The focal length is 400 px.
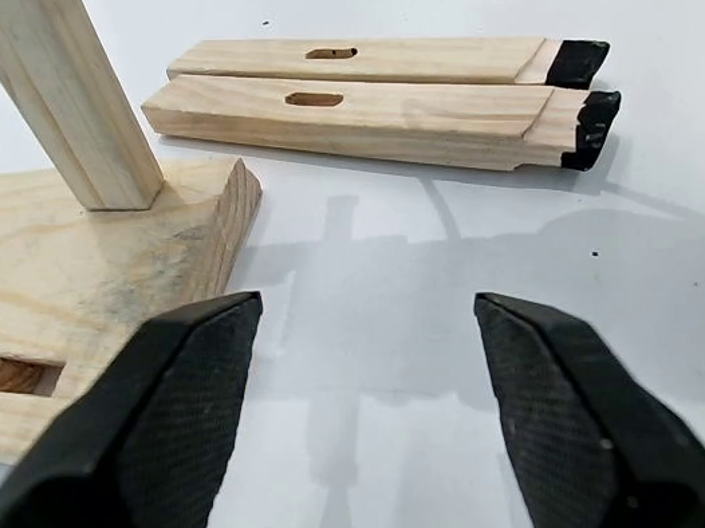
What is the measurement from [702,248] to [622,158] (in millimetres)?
48

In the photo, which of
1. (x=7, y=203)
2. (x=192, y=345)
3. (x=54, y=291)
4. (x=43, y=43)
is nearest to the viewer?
(x=192, y=345)

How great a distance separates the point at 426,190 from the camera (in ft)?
0.60

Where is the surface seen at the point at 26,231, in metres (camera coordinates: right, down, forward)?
(-0.153, -0.015, 0.195)

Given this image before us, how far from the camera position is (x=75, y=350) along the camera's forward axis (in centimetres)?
14.8

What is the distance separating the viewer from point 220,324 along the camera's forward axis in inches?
3.04

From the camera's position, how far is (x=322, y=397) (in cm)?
14.0

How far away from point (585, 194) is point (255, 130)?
0.532 ft

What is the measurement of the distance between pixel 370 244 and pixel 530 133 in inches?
3.14

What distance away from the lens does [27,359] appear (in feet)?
0.50

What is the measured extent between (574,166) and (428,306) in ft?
0.28

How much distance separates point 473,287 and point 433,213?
0.132ft

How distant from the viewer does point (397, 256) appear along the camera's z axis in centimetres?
16.7

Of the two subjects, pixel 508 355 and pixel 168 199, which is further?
pixel 168 199

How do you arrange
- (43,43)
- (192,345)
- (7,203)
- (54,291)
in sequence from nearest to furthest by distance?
(192,345), (43,43), (54,291), (7,203)

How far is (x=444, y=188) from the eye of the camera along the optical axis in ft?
0.60

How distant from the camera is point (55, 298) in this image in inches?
6.52

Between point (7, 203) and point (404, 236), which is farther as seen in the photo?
point (7, 203)

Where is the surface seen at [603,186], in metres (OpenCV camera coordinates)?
(0.099, -0.030, 0.160)

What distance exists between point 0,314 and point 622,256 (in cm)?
24.1

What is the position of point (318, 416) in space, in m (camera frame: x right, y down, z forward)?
(-0.012, 0.052, 0.137)

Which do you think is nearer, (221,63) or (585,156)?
(585,156)

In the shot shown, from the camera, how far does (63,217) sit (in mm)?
195
